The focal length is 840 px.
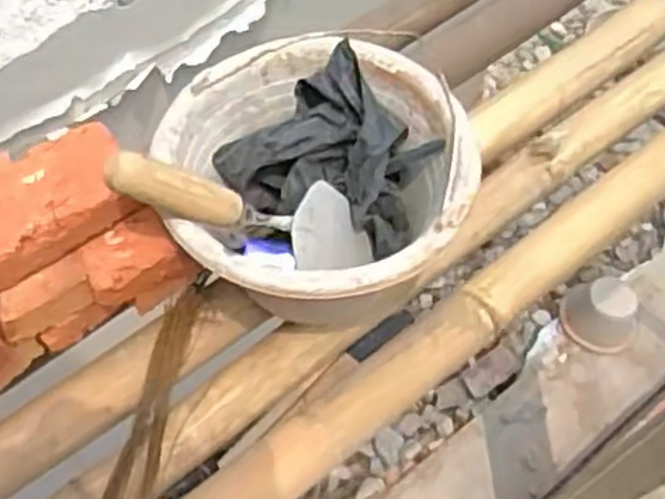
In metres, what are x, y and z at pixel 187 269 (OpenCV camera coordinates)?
(-0.129, 0.018, 0.745)

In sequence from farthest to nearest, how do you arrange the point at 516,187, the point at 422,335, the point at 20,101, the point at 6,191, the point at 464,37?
the point at 20,101
the point at 464,37
the point at 516,187
the point at 422,335
the point at 6,191

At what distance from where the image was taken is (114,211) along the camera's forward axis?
2.295 feet

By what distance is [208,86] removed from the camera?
0.726 m

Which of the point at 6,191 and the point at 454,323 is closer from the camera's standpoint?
the point at 6,191

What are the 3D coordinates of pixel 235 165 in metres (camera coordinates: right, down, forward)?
(-0.087, -0.076, 0.747)

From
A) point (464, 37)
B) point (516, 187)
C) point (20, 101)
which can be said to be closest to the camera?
point (516, 187)

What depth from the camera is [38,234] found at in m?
0.655

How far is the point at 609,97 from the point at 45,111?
777 millimetres

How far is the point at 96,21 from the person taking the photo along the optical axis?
3.867 feet

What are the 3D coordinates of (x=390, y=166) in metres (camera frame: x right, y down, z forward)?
(0.049, -0.072, 0.738)

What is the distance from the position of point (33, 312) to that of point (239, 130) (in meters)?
0.250

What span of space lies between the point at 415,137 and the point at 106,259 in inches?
11.48

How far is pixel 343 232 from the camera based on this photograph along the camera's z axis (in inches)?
28.54

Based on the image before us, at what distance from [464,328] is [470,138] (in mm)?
197

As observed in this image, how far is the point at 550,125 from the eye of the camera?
94.9 cm

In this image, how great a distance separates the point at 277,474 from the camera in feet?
2.359

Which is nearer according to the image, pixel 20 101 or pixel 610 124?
pixel 610 124

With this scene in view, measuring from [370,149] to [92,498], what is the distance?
1.217ft

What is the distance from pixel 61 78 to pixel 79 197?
1.998 feet

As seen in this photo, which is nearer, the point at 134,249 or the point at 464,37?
the point at 134,249

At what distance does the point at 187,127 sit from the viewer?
713mm

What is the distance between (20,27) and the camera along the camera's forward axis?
45.12 inches
